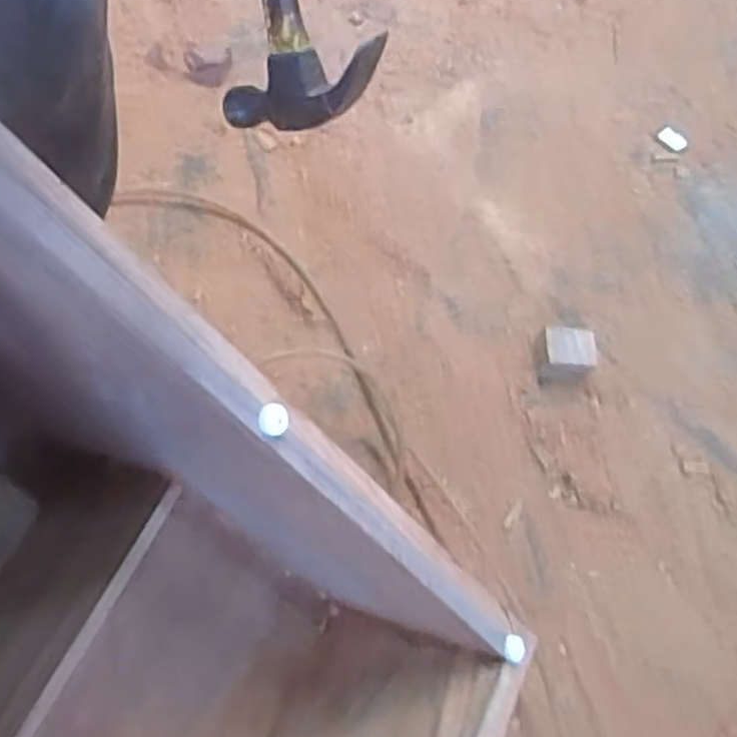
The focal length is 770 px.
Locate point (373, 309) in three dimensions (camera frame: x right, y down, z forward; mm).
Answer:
(-4, -75, 961)

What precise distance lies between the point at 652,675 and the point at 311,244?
60.3cm

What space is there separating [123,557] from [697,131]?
0.98 metres

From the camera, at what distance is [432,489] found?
34.08 inches

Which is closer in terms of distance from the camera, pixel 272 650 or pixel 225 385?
pixel 225 385

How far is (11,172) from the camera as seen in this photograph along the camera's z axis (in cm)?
36.6

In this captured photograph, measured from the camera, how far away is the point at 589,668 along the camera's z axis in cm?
81.4

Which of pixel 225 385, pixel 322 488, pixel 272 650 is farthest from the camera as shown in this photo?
pixel 272 650

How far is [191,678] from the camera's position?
2.233ft

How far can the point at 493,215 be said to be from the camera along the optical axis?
1056 millimetres

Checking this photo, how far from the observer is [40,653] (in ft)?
2.01

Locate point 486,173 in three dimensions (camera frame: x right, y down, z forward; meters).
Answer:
(0.151, -0.272, 1.085)

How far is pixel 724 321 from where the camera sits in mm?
1032

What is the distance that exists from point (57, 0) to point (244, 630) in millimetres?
553

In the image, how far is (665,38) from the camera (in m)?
1.24

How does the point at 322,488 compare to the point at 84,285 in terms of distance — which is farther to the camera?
the point at 322,488

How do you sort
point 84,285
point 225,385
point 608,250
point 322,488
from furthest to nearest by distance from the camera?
point 608,250 → point 322,488 → point 225,385 → point 84,285

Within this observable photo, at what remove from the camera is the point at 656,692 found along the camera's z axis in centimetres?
81.4

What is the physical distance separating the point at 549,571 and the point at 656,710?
0.501 feet

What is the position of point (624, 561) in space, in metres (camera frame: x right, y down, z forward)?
(0.259, 0.200, 0.874)

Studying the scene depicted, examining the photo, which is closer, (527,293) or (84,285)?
(84,285)

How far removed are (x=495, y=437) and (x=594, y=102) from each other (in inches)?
22.47

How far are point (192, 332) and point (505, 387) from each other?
22.27 inches
